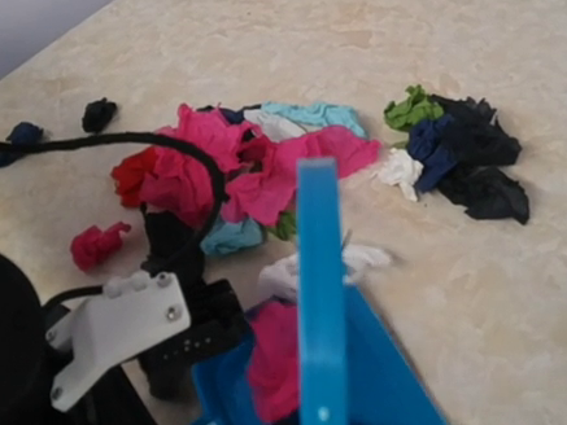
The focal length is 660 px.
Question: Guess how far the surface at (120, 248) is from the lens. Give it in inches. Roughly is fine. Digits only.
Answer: 20

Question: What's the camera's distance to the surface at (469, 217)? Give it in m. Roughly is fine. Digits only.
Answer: 0.43

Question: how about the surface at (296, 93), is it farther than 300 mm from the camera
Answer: yep

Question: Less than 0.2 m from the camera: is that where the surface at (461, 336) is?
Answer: nope

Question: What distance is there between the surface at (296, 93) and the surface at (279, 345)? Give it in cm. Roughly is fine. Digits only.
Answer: 26

